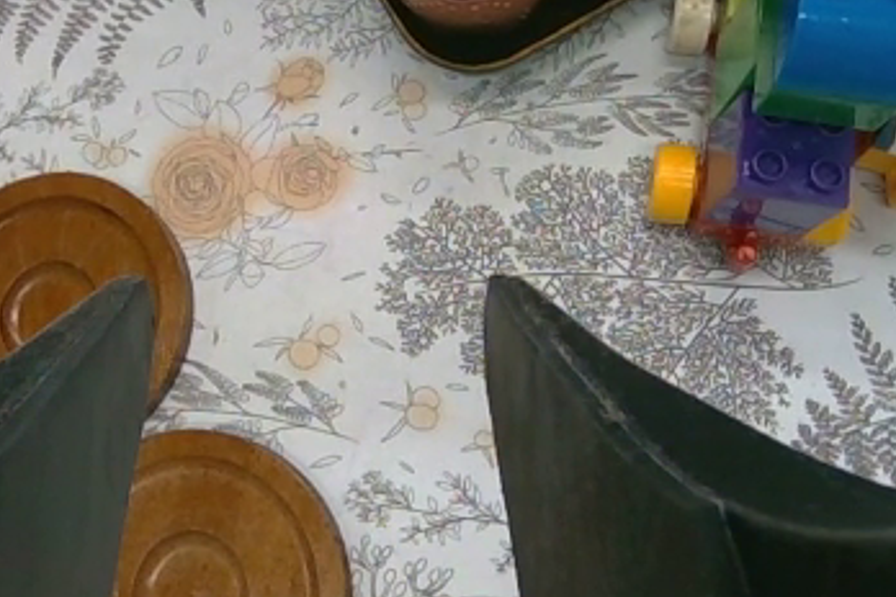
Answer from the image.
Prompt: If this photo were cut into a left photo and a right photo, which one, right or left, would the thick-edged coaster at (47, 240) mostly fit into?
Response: left

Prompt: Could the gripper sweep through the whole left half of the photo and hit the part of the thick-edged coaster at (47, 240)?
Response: yes

